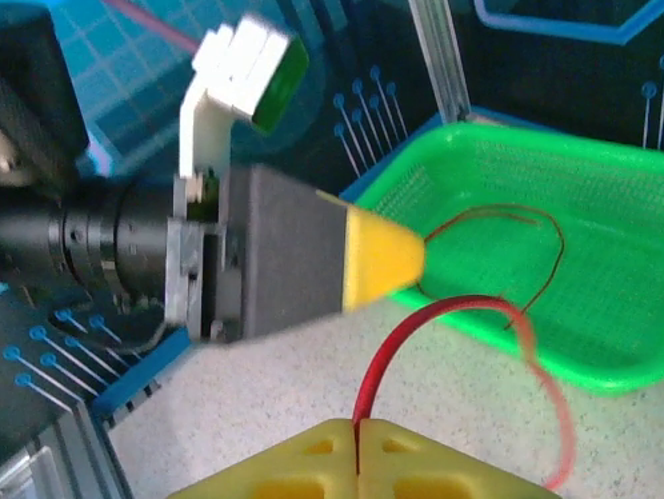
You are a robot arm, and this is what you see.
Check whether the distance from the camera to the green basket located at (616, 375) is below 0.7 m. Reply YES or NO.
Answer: YES
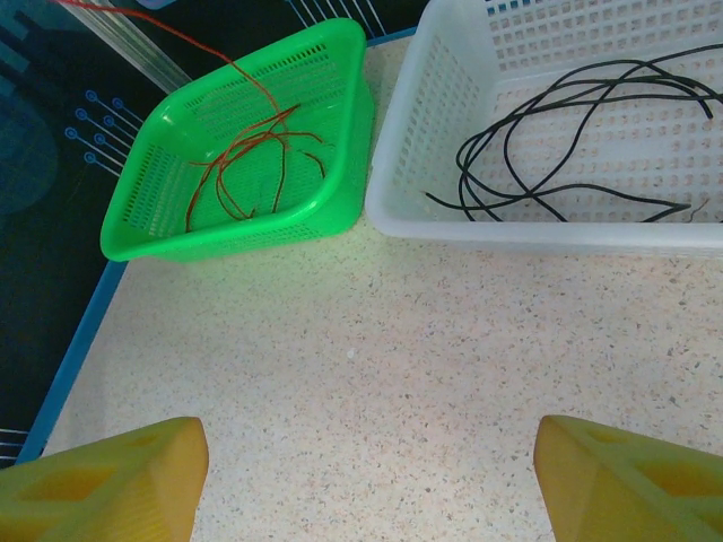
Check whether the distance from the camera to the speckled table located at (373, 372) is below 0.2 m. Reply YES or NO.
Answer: NO
